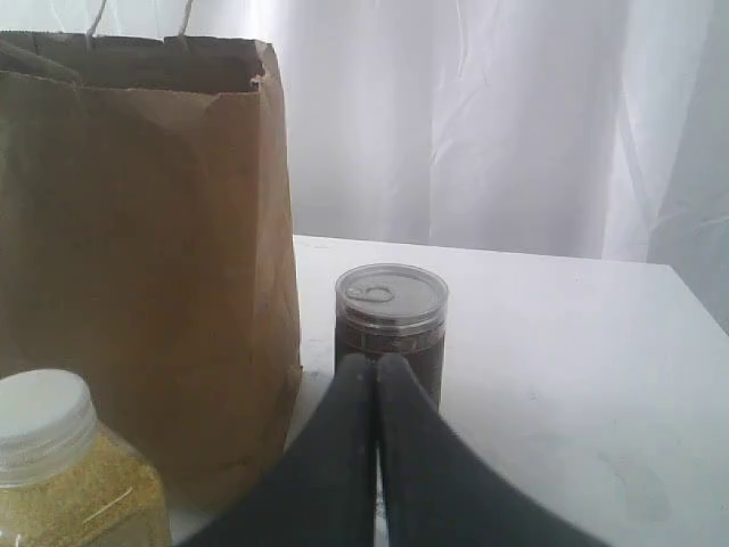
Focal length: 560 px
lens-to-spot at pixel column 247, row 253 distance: 29.7 cm
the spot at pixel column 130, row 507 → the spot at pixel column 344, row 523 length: 16.8 cm
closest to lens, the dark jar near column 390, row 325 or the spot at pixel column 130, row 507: The spot at pixel column 130, row 507
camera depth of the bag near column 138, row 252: 26.5 cm
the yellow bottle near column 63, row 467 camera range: 19.4 cm
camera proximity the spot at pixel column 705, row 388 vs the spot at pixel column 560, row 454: The spot at pixel column 560, row 454
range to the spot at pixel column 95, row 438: 20.5 cm
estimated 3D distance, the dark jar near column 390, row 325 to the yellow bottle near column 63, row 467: 19.2 cm
